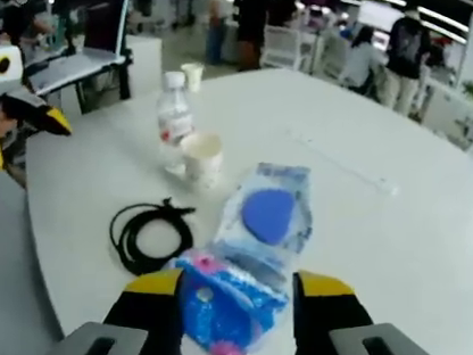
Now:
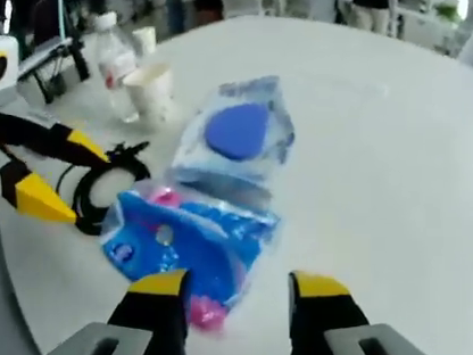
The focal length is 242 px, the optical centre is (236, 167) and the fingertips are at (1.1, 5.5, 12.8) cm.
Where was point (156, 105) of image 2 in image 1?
[205, 176]
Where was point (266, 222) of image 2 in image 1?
[279, 299]
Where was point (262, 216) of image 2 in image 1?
[277, 293]
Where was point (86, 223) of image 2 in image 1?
[134, 265]
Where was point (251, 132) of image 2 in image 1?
[278, 219]
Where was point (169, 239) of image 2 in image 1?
[208, 297]
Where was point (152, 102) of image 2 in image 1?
[203, 174]
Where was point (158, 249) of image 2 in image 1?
[198, 304]
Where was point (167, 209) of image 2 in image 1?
[209, 277]
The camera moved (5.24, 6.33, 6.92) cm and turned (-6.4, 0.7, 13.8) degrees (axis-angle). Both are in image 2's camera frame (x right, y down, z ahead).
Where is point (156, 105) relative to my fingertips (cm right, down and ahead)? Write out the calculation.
Match in image 1: (205, 176)
Lens distortion: too large to triangulate
Estimated depth ≈ 29.0 cm
Right of the camera ≈ -10.3 cm
Down from the camera ≈ -7.9 cm
Offset = (right, down, depth) - fingertips = (-10.3, -7.9, 29.0) - (1.1, 5.5, 12.8) = (-11.4, -13.4, 16.2) cm
Would closing now pinch that exact spot? no
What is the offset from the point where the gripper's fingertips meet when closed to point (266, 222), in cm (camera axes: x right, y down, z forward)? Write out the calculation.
Match in image 1: (279, 299)
Lens distortion: too large to triangulate
Estimated depth ≈ 19.2 cm
Right of the camera = (x - centre x) × depth / focal length = (266 - 236) × 19.2 / 242 = 2.4 cm
Down from the camera = (y - centre y) × depth / focal length = (222 - 167) × 19.2 / 242 = 4.4 cm
Offset = (right, down, depth) - fingertips = (2.4, 4.4, 19.2) - (1.1, 5.5, 12.8) = (1.3, -1.1, 6.4) cm
Would closing now pinch that exact spot? no
